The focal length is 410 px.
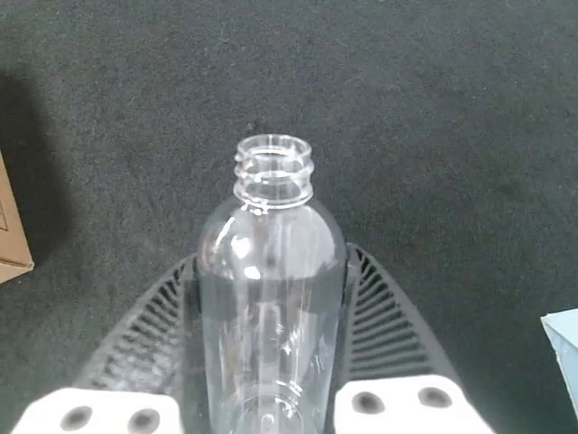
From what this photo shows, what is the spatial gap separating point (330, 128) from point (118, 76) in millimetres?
138

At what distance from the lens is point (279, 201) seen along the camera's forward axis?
113 mm

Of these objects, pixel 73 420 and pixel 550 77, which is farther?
pixel 550 77

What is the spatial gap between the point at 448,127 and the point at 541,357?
5.10 inches

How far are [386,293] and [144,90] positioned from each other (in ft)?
0.690

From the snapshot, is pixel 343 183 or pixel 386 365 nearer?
pixel 386 365

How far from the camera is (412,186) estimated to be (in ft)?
0.750

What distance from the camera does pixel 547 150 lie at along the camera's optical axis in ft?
0.757

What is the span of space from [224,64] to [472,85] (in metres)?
0.152

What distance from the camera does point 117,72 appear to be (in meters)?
0.261

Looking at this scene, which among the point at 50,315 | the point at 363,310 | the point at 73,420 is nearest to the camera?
the point at 73,420

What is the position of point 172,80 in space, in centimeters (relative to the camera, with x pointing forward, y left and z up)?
(25.7, 7.0, 8.2)

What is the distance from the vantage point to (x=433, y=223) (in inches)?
8.73

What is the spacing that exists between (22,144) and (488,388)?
0.289 metres

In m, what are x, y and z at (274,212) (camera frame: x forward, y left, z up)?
(0.113, 0.003, 0.000)

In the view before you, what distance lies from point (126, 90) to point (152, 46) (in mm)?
35

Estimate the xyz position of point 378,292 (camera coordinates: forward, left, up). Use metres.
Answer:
(0.109, -0.025, -0.021)

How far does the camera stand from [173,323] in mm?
101

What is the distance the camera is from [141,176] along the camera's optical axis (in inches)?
9.39

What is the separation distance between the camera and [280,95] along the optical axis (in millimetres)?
250

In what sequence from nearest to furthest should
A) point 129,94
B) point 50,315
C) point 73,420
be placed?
1. point 73,420
2. point 50,315
3. point 129,94

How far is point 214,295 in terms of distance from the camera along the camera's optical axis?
11.5 centimetres

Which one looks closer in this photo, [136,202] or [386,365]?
[386,365]
